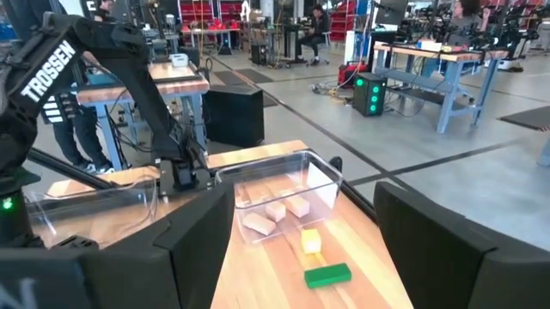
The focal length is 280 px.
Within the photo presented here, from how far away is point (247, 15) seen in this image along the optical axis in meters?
5.528

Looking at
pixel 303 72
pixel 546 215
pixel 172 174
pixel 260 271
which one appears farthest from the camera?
pixel 303 72

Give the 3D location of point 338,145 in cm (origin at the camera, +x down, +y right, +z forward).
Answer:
(-6.5, 65.0, 280.8)

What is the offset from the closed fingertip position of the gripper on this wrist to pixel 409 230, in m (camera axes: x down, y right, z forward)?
(0.005, 0.030, -0.026)

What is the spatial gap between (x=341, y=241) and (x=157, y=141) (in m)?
0.454

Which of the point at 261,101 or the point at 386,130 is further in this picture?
the point at 386,130

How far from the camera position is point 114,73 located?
488 millimetres

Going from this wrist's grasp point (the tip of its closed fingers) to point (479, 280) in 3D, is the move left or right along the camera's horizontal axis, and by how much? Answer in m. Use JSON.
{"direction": "right", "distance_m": 0.034}

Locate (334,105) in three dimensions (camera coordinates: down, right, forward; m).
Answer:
(-0.682, 0.886, 4.040)

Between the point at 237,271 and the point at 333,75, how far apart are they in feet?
17.325

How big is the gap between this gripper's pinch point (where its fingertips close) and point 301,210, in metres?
0.501

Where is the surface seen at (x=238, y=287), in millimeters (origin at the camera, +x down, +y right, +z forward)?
(222, -58, 452)

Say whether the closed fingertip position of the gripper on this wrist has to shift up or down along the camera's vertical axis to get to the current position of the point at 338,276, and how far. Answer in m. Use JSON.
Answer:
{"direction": "down", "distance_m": 0.188}

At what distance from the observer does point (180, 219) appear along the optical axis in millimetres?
76

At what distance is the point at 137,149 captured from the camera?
7.206 ft

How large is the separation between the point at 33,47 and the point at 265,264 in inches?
18.23

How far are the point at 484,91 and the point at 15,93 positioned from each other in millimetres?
3787

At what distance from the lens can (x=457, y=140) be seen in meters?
2.897

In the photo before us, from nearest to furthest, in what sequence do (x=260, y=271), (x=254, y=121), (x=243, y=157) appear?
(x=260, y=271), (x=243, y=157), (x=254, y=121)

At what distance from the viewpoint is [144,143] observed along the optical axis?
231.2cm

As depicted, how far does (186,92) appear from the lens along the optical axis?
5.641ft

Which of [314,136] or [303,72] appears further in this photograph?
[303,72]

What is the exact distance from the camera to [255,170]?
74.5 cm

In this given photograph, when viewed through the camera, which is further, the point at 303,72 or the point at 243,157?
the point at 303,72

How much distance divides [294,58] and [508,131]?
4.022 meters

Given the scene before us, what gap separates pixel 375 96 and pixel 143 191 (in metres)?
3.392

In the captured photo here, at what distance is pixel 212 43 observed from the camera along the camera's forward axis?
595.7 centimetres
